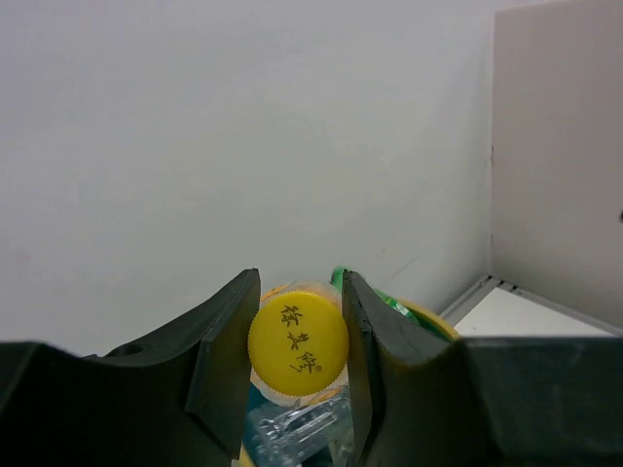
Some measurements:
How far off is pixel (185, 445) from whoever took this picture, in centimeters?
7.0 centimeters from the camera.
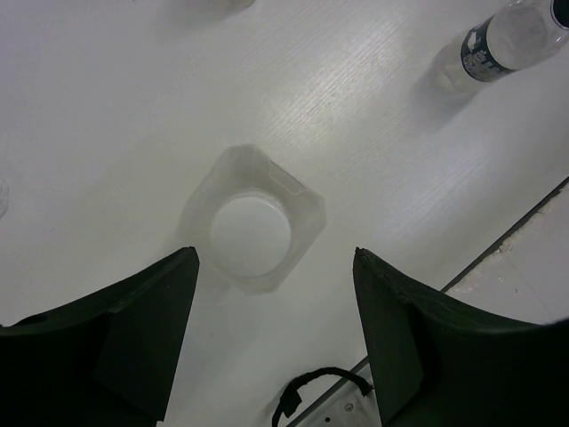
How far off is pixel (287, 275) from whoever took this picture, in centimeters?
39.4 centimeters from the camera.
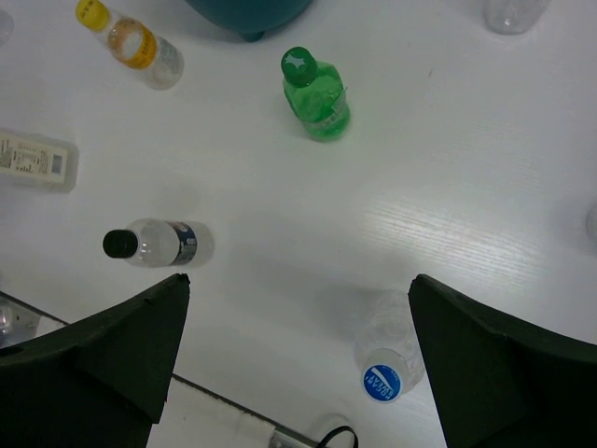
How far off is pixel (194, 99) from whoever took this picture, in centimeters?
52.8 centimeters from the camera.
